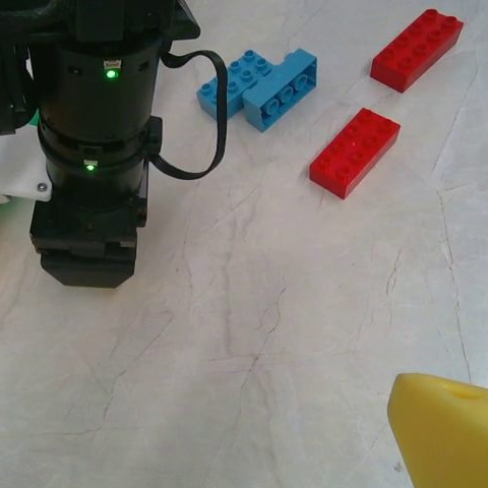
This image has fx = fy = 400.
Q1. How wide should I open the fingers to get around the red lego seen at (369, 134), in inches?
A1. It measures about 1.3 in.

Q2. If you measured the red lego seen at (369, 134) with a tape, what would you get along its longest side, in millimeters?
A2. It comes to about 65 mm.

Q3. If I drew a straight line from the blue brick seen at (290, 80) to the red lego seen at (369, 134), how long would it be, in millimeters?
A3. My estimate is 74 mm.

